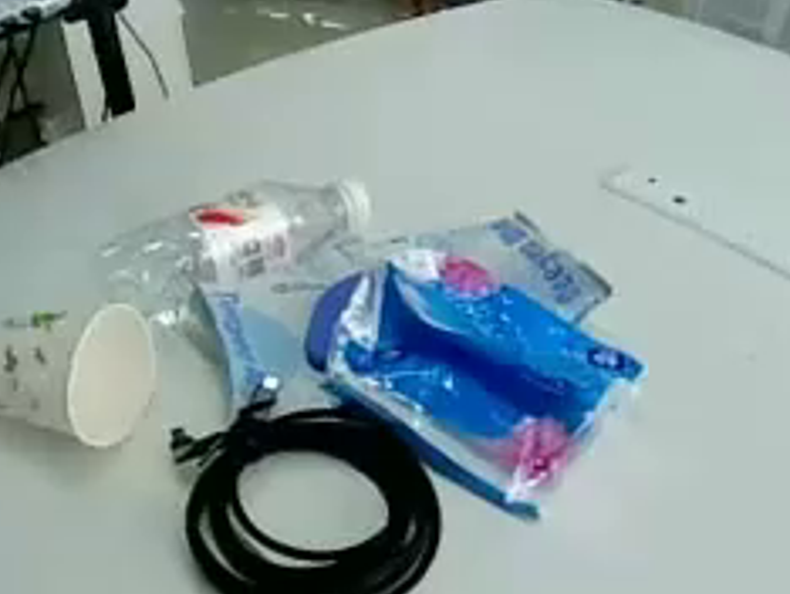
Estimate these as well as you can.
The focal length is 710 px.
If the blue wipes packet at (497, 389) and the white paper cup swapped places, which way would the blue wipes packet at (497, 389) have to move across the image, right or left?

left

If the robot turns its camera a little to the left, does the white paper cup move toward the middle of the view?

yes

